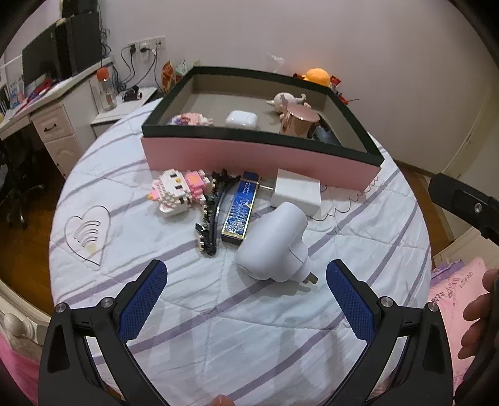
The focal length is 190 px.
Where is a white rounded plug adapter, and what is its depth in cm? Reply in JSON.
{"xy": [276, 245], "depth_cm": 12.6}
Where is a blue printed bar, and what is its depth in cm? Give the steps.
Location: (240, 209)
Edges: (231, 204), (251, 211)
Apparent span = √((251 − 231)² + (211 − 204)²) = 21 px
Actual span ≈ 2.0 cm
Distance from the camera = focal length × actual span / apparent span = 190 × 2.0 / 21 = 18.1 cm
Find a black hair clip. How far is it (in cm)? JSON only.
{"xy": [212, 215], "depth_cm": 17.1}
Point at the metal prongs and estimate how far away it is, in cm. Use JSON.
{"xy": [309, 279], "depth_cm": 14.7}
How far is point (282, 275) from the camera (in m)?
0.131
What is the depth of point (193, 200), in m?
0.186
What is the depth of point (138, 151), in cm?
22.0
